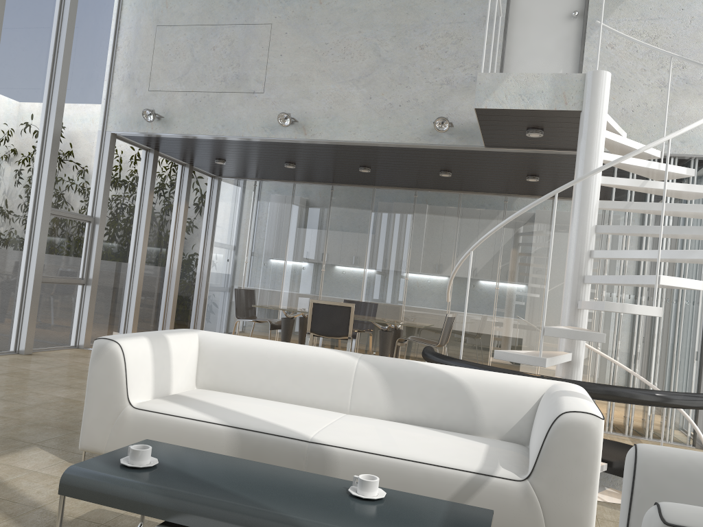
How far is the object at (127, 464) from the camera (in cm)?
221.0
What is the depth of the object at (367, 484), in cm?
215.9
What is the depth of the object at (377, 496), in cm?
215.2
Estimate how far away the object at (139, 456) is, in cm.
221.8
